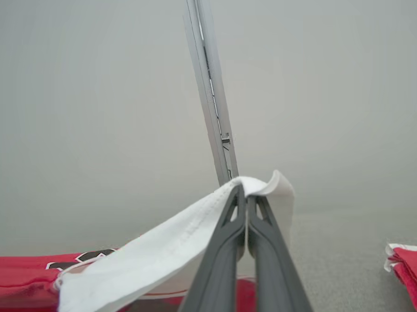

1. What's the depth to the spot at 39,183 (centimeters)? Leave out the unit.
83.5
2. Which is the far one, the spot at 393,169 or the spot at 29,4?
spot at 29,4
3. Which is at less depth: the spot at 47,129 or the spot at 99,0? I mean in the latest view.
spot at 99,0
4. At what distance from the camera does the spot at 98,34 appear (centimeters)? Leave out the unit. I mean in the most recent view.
68.2
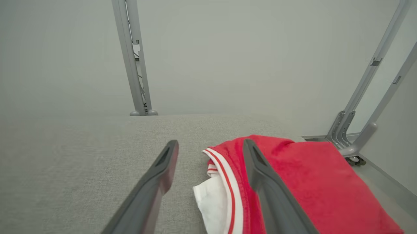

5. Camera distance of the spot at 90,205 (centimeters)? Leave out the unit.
18.1
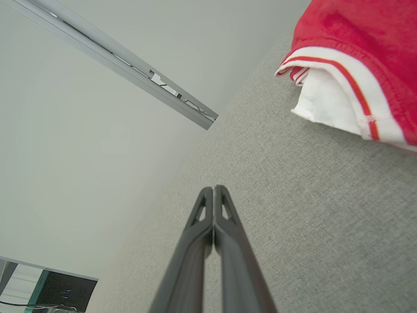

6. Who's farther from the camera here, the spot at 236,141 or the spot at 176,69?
spot at 176,69
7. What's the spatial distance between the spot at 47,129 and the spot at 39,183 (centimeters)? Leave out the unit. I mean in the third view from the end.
19.8
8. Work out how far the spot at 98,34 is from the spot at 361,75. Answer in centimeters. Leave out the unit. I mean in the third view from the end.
72.0
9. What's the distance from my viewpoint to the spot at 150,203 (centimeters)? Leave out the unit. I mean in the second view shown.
6.9
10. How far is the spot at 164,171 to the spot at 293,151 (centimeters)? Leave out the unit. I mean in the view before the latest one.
19.6
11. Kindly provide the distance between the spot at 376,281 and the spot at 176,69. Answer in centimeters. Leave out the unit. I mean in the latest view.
65.8
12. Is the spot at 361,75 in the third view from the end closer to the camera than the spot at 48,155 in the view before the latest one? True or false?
False.
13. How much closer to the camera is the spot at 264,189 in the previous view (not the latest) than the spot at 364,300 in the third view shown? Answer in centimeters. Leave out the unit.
3.2
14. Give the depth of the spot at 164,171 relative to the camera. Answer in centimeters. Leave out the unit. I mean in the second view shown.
8.4
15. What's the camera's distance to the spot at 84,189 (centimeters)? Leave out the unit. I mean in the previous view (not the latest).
19.8
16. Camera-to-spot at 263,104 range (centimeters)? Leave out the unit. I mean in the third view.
29.3
